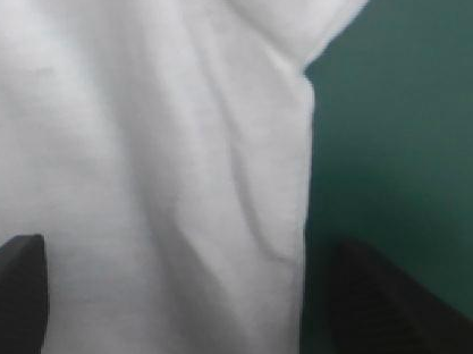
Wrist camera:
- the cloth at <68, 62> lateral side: left
